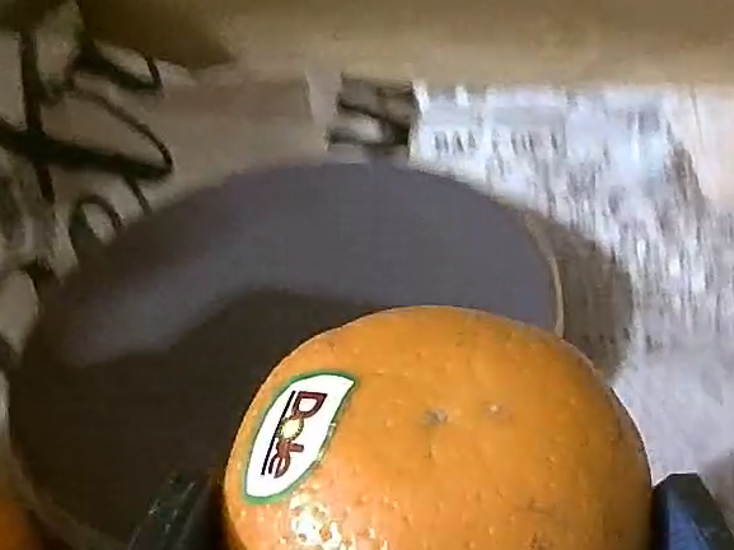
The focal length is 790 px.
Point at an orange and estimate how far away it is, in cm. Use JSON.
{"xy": [435, 475], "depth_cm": 9.7}
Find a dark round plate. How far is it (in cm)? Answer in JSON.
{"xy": [145, 360], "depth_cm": 27.2}
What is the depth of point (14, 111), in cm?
30.3
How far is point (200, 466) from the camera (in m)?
0.233
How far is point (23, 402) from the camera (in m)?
0.241
